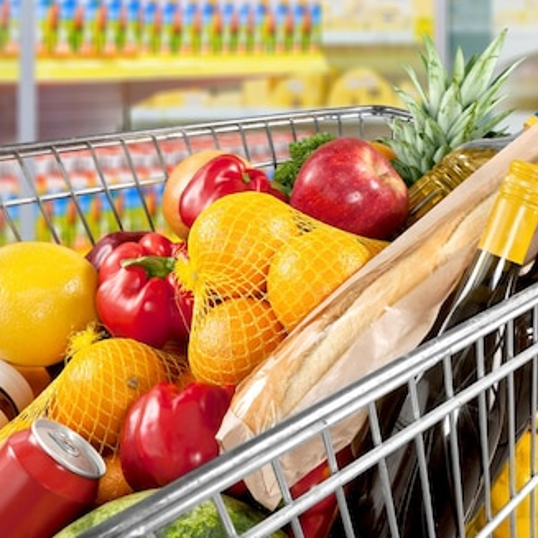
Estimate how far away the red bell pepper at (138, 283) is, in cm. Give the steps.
Edges: (154, 232), (154, 347)
Physical size ≈ 10.0 cm
Apparent size = 347 - 232 = 115 px
Focal length ≈ 1570 px
Depth = focal length · physical size / apparent size = 1570 · 10.0 / 115 = 136.5 cm
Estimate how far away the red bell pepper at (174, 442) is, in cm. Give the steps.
Edges: (119, 447), (219, 448)
Physical size ≈ 7.7 cm
Apparent size = √((219 - 119)² + (448 - 447)²) = 100 px
Depth = focal length · physical size / apparent size = 1570 · 7.7 / 100 = 120.9 cm
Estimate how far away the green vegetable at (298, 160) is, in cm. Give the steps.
Edges: (327, 133), (281, 191)
Physical size ≈ 7.6 cm
Apparent size = √((327 - 281)² + (191 - 133)²) = 74 px
Depth = focal length · physical size / apparent size = 1570 · 7.6 / 74 = 161.2 cm
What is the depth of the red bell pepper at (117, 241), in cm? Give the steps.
Edges: (93, 268), (146, 231)
Physical size ≈ 6.1 cm
Apparent size = √((146 - 93)² + (268 - 231)²) = 65 px
Depth = focal length · physical size / apparent size = 1570 · 6.1 / 65 = 147.3 cm
